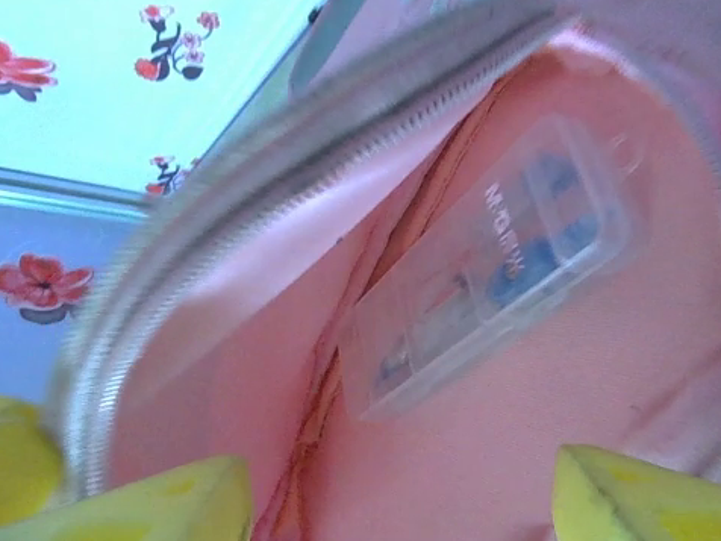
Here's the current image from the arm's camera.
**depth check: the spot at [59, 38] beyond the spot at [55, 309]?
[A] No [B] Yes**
A

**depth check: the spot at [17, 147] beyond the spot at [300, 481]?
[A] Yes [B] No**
A

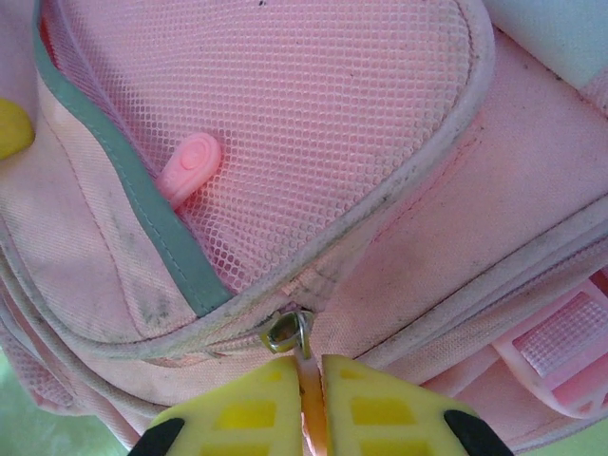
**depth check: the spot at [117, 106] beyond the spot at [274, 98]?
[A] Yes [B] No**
A

